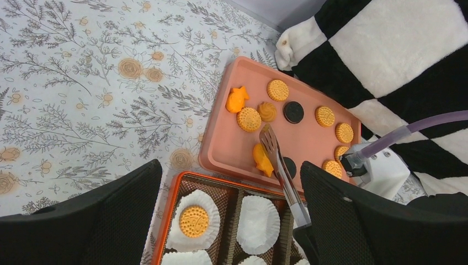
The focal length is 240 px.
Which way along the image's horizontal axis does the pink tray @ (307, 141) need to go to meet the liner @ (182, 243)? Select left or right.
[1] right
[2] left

[2] left

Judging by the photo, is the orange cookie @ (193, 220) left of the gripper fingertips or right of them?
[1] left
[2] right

[1] left

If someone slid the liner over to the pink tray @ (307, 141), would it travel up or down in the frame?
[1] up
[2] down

[1] up

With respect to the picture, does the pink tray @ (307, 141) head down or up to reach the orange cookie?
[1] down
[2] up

[1] down

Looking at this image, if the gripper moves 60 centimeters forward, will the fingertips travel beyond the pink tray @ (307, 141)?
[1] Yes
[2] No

[1] Yes

